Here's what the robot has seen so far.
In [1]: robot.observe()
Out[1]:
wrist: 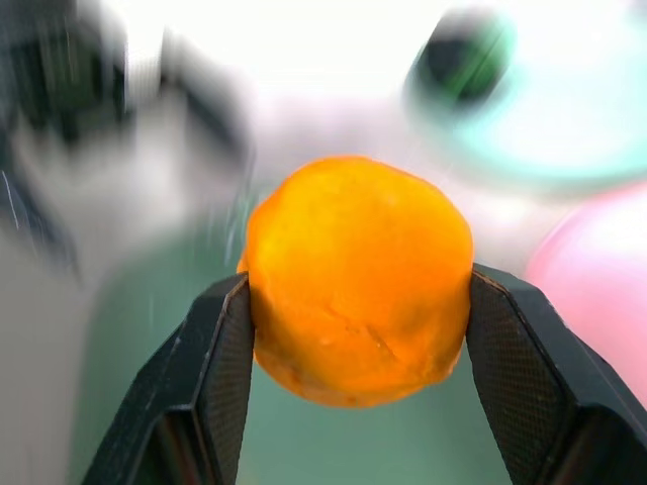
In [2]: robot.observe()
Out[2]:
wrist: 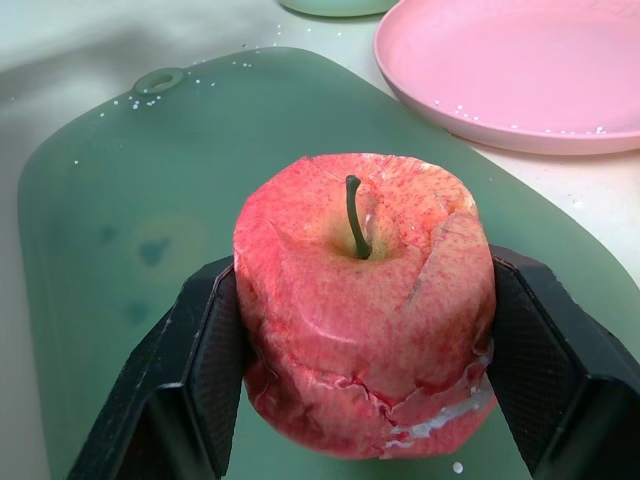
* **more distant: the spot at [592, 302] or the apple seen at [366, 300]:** The spot at [592, 302]
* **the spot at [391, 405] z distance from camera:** 0.070 m
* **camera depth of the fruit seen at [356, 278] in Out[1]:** 0.084 m
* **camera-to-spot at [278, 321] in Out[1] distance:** 0.087 m
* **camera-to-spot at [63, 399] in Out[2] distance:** 0.146 m
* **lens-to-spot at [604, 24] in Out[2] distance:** 0.247 m
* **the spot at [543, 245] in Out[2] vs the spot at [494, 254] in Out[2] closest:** The spot at [494, 254] in Out[2]
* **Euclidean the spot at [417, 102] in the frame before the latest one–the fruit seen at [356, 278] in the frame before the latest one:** 0.270 m
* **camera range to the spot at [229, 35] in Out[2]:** 0.329 m
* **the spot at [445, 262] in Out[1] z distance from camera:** 0.086 m
